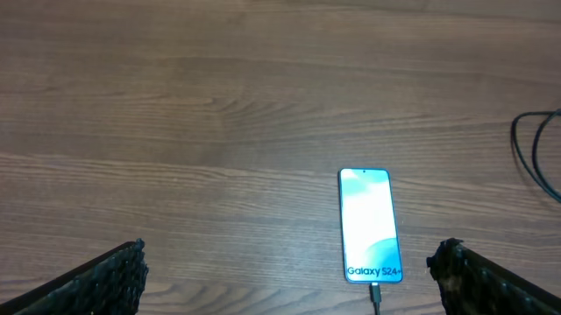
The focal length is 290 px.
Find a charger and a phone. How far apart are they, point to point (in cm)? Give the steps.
Charger: pixel (375, 296), depth ≈ 36.1 cm
Phone: pixel (370, 222), depth ≈ 39.6 cm
Gap across the image ≈ 8.6 cm
Depth gap = 39.6 − 36.1 = 3.5 cm
Straight-line distance = √(gap across the image² + depth gap²) = √(8.6² + 3.5²) = 9.3 cm
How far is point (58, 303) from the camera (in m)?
0.062
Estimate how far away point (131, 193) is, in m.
0.400
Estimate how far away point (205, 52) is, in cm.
51.0
